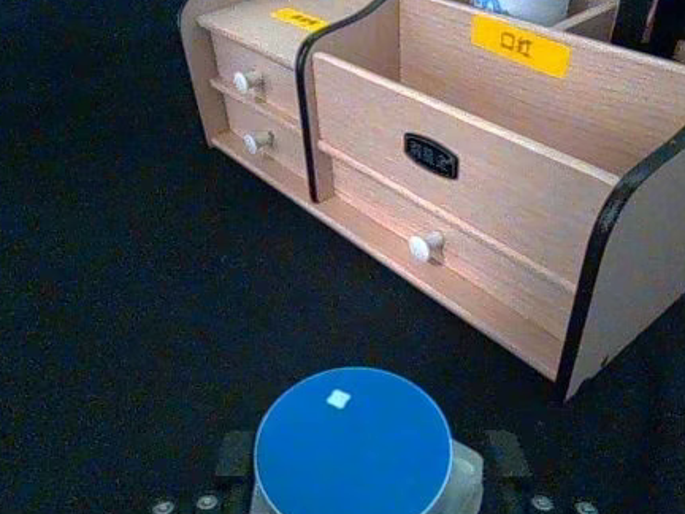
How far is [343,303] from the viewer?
289mm

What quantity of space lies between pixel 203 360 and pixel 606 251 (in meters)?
0.17

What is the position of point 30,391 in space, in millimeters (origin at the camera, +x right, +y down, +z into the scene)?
(-133, 57, 264)

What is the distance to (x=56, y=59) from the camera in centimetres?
55.0

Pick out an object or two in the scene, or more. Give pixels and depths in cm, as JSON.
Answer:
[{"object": "flat blue lid", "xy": [354, 454], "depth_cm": 16.5}, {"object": "black table", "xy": [27, 270], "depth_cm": 32.6}, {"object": "pale wooden tiered organiser", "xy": [503, 175], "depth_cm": 22.9}]

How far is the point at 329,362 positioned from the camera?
0.864 ft

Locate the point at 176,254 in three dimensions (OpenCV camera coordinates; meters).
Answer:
(-0.087, -0.001, 0.327)

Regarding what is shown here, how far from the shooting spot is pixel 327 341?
273 millimetres

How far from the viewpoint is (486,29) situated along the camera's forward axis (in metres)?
0.28

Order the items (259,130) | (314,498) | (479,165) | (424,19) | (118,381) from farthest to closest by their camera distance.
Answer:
(259,130) → (424,19) → (118,381) → (479,165) → (314,498)

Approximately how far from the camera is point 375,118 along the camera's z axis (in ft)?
0.90

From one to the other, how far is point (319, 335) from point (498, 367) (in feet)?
0.25

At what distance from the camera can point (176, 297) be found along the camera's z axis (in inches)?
11.89

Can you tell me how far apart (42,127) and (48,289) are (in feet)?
0.62

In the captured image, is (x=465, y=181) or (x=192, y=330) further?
(x=192, y=330)

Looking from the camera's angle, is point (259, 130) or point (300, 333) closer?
point (300, 333)

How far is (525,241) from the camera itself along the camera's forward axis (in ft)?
0.77

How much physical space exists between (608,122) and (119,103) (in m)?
0.36
